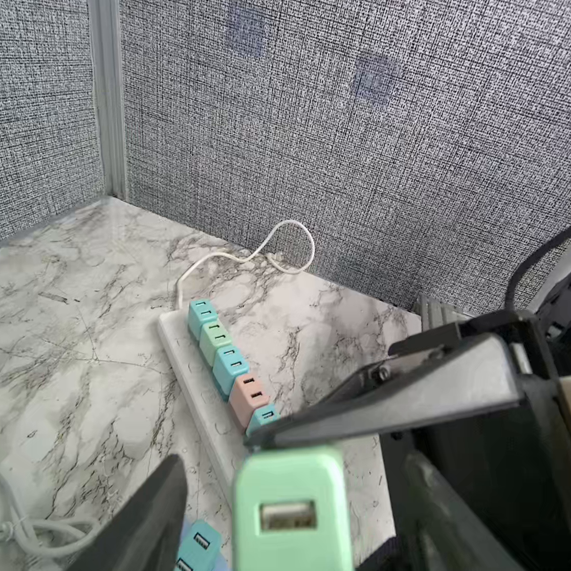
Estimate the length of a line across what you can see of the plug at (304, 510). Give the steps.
Physical size ≈ 2.5 cm
Edge pixels: (233, 512), (348, 510)
Size in pixels = sqrt((348 - 233)^2 + (512 - 510)^2) = 115 px
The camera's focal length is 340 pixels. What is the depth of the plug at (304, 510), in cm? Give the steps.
Distance from the camera = focal length * physical size / size in pixels = 340 * 2.5 / 115 = 7.4 cm
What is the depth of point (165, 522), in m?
0.080
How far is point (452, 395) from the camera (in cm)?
10.3
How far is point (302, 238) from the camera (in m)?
0.729
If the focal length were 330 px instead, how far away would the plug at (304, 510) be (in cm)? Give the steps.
Distance from the camera = focal length * physical size / size in pixels = 330 * 2.5 / 115 = 7.2 cm
